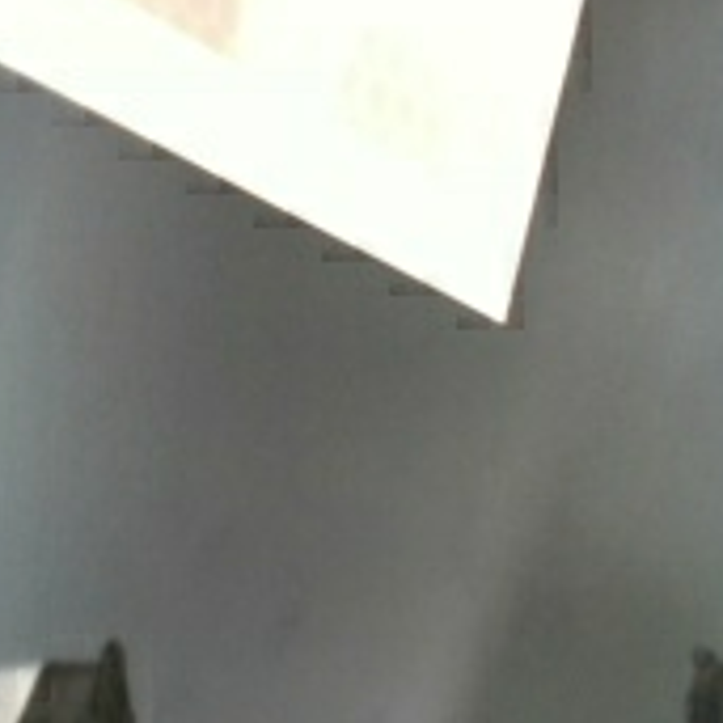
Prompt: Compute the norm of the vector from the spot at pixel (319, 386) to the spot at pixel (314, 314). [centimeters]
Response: 1.1 cm

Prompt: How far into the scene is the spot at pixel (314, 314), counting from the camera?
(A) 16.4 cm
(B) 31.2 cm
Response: A

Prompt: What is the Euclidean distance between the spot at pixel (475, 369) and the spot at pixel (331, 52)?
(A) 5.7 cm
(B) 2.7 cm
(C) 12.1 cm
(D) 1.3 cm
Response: A

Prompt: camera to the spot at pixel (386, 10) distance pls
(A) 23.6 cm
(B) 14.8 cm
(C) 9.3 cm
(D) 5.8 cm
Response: B

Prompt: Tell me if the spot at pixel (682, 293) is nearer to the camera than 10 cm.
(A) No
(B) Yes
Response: A

